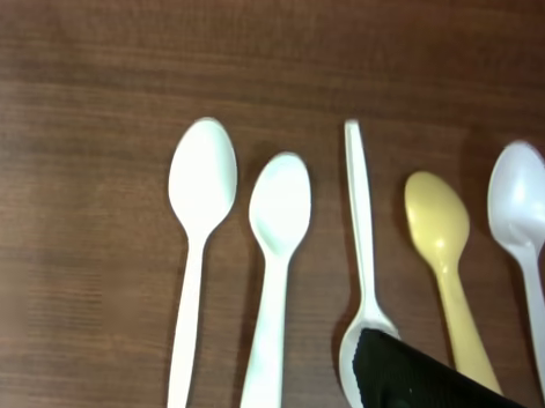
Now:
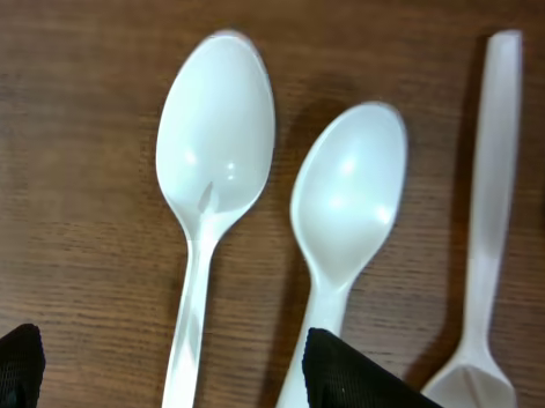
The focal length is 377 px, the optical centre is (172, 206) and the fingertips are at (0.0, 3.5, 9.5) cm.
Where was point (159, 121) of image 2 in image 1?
[169, 167]
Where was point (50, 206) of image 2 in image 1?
[100, 219]
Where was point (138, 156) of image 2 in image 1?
[156, 187]
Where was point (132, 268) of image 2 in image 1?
[151, 261]
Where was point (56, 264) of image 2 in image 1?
[101, 259]
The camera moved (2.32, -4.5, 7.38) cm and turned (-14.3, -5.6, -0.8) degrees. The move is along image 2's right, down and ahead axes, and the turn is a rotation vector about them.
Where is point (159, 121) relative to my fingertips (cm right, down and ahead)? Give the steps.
Same point in image 1: (169, 167)
Lens distortion: small
Corrected for the turn = (169, 167) rotated by (14.3, 5.6, 0.8) degrees = (208, 67)
Parallax in y = 67 − 121 = -54 px
Pixels from centre = 67 − 206 = -139 px
Depth = (focal length × move down − pixels from centre × move ahead) / parallax = (377 × (-4.5) − (-139) × 7.38) / (-54) = (-1696.5 − (-1025.82)) / (-54) = -670.68 / (-54) = 12.4 cm
Right of the camera = (x − centre x) × depth / focal length = (159 − 172) × 12.4 / 377 = -0.4 cm
Down from the camera = (y − centre y) × depth / focal length = (121 − 206) × 12.4 / 377 = -2.8 cm
Offset = (right, down, depth) − fingertips = (-0.4, -2.8, 12.4) − (0.0, 3.5, 9.5) = (-0.4, -6.3, 2.9) cm
If I closed now, would that point be between the fingertips? no
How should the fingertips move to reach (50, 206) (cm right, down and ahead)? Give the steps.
Same point in image 1: (100, 219)
Lens distortion: small
Corrected for the turn = (100, 219) rotated by (14.3, 5.6, 0.8) degrees = (137, 123)
Parallax in x = 137 − 50 = 87 px
Pixels from centre = 137 − 172 = -35 px
Depth = (focal length × move right − pixels from centre × move ahead) / parallax = (377 × 2.32 − (-35) × 7.38) / 87 = (874.64 − (-258.3)) / 87 = 1132.94 / 87 = 13.0 cm
Right of the camera = (x − centre x) × depth / focal length = (50 − 172) × 13.0 / 377 = -4.2 cm
Down from the camera = (y − centre y) × depth / focal length = (206 − 206) × 13.0 / 377 = 0.0 cm
Offset = (right, down, depth) − fingertips = (-4.2, 0.0, 13.0) − (0.0, 3.5, 9.5) = (-4.2, -3.5, 3.5) cm
If I closed now, would that point be between the fingertips? no
